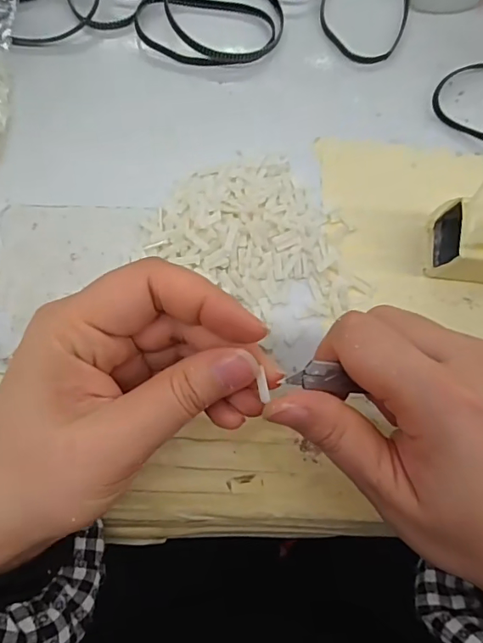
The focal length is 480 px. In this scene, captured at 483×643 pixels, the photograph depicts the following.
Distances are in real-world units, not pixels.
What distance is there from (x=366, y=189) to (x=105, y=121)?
141 millimetres

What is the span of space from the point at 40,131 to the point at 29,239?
0.057 metres

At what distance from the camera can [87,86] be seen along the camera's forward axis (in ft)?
0.843

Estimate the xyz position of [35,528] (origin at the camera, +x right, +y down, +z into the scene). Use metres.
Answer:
(-0.067, 0.067, 0.148)

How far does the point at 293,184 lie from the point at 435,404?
14.5 centimetres

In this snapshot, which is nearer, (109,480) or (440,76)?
(109,480)

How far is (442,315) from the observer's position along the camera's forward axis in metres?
0.257

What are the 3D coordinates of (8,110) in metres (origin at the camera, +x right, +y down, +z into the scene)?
(-0.119, -0.106, 0.245)

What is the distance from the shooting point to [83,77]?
257 millimetres

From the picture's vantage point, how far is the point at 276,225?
249 mm

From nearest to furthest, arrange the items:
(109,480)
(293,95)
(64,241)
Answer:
(109,480) < (64,241) < (293,95)

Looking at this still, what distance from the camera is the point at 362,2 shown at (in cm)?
28.4

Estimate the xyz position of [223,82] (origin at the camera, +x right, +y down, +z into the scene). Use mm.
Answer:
(-11, -126, 268)

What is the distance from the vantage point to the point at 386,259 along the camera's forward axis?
259mm

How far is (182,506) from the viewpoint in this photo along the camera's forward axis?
22.0 centimetres

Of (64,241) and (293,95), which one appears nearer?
(64,241)

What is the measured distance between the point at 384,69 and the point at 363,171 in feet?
0.201

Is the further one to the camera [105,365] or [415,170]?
[415,170]

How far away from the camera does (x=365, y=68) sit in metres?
0.280

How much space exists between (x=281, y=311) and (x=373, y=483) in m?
0.102

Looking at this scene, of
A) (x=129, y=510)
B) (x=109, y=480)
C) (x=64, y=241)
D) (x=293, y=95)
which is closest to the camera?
(x=109, y=480)

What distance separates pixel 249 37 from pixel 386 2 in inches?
3.19

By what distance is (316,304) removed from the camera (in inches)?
9.79
